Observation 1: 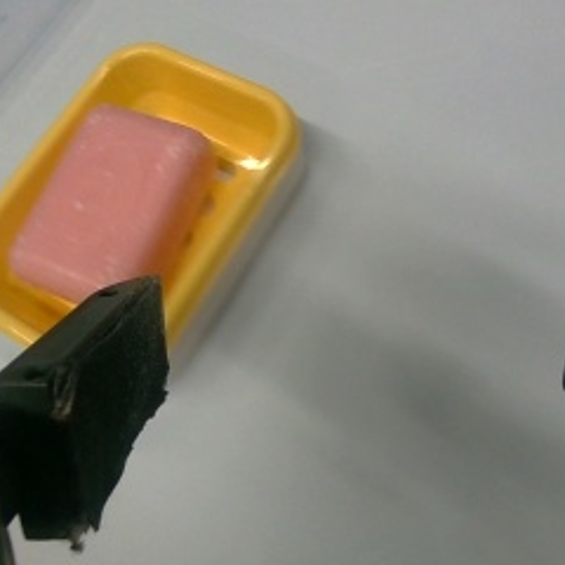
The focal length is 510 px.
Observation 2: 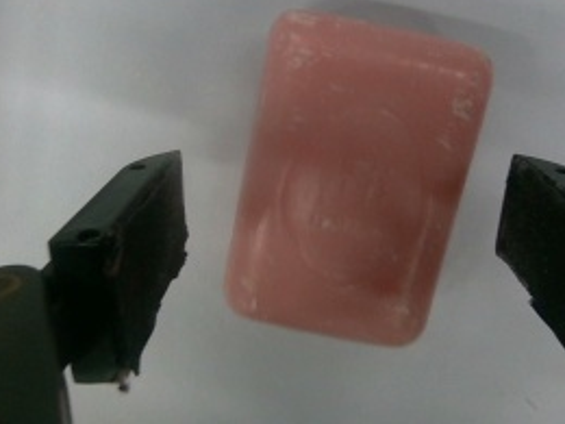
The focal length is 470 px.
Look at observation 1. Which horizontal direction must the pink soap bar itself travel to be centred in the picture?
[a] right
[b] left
[a] right
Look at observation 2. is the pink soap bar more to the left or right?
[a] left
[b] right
[b] right
